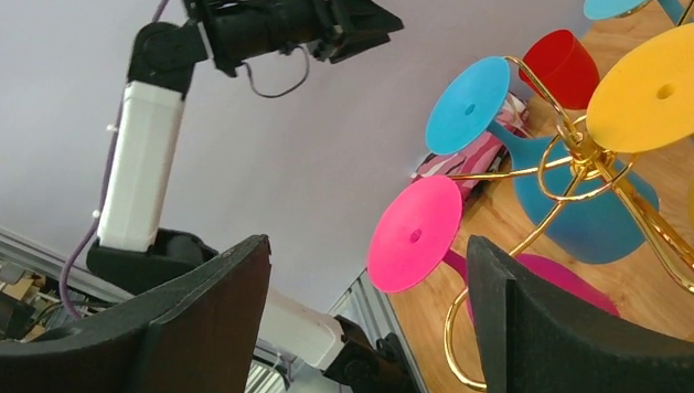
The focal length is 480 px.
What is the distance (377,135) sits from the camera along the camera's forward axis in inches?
34.82

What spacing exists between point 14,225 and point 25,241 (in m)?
0.031

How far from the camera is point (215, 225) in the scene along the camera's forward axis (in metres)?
0.905

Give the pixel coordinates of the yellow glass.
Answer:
[673, 85]

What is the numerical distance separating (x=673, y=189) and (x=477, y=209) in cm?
32.3

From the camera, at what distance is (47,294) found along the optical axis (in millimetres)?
822

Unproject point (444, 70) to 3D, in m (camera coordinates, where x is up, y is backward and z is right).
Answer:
(0.233, -0.854, 0.180)

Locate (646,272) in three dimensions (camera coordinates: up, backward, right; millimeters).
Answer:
(-84, -499, 331)

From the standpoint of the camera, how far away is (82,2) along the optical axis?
2.360 feet

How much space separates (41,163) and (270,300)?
0.486m

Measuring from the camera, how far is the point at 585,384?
0.059 meters

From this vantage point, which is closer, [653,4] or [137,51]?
[137,51]

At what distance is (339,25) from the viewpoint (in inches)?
19.78

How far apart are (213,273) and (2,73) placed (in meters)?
0.821

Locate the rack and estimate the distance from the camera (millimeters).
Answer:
(585, 156), 224 millimeters

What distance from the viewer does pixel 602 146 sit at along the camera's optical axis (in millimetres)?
216

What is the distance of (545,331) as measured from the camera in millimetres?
75

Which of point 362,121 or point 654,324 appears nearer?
point 654,324

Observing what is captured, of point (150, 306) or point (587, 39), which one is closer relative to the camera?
point (150, 306)
